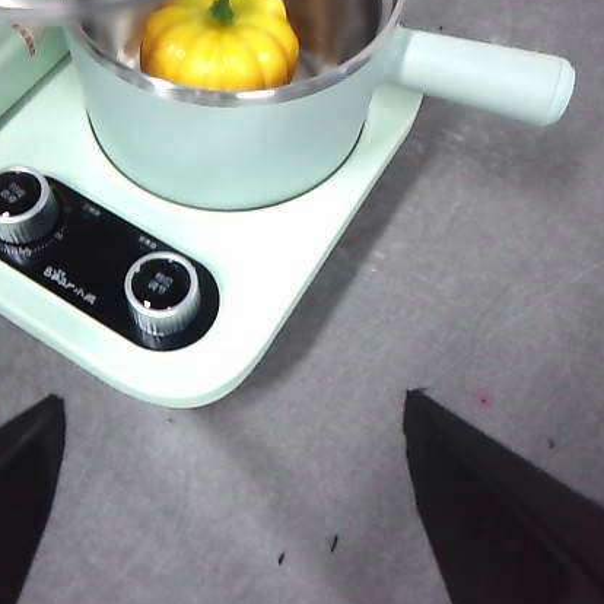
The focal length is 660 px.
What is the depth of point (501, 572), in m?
0.086
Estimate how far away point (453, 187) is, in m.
0.410
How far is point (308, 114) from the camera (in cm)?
28.0
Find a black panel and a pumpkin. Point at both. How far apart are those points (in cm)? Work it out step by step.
Black panel: at (97, 261), depth ≈ 31.5 cm
Pumpkin: at (221, 40), depth ≈ 32.0 cm
Difference across the image ≈ 12.3 cm
Depth difference = 32.0 − 31.5 = 0.5 cm
Total distance = √(difference across the image² + depth difference²) = √(12.3² + 0.5²) = 12.3 cm
